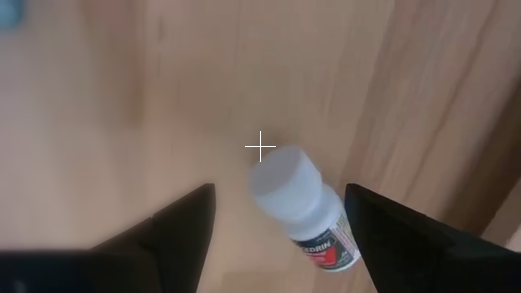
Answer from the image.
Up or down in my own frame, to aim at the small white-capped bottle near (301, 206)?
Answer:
Down
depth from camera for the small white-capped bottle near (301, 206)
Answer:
~127 millimetres
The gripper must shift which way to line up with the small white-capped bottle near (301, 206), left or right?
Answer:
Right
